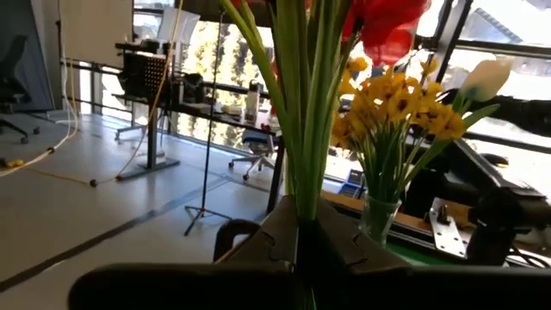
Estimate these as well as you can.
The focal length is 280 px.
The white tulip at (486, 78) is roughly 33 millimeters across.
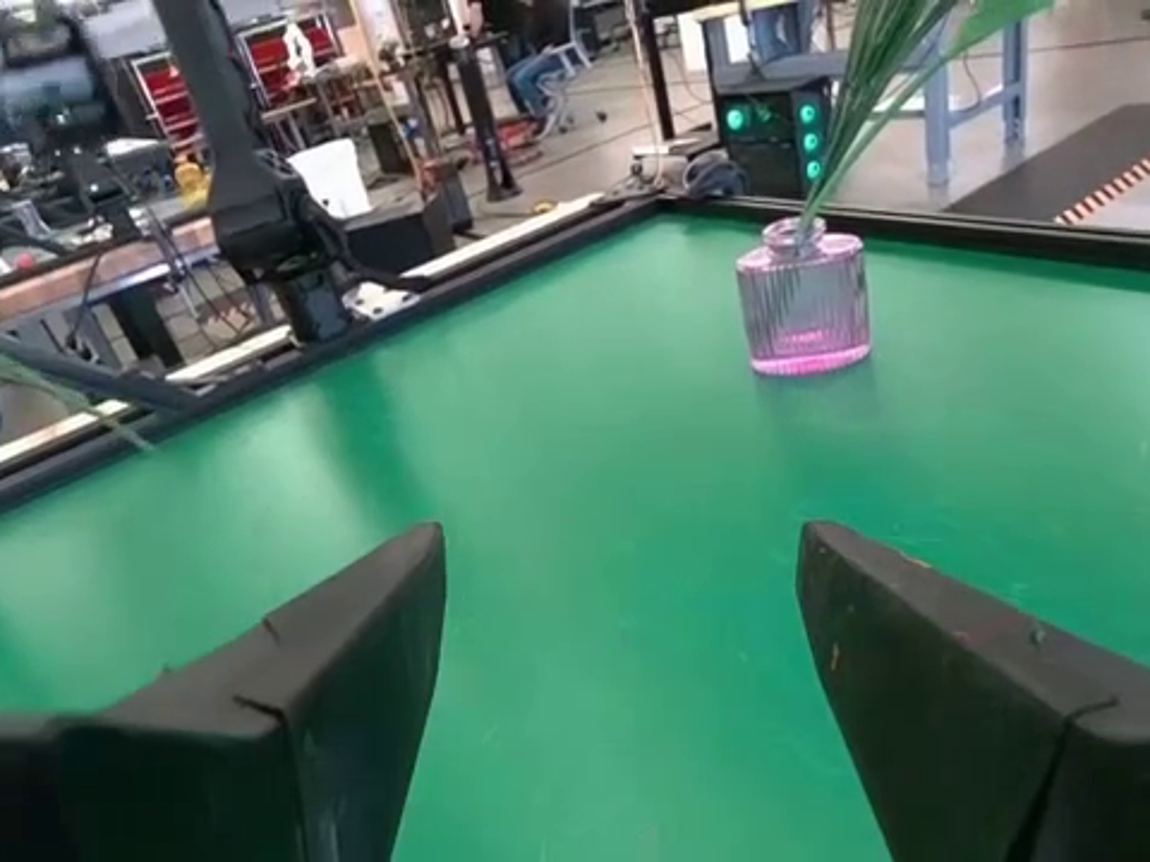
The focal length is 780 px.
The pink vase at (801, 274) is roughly 67 millimeters across.
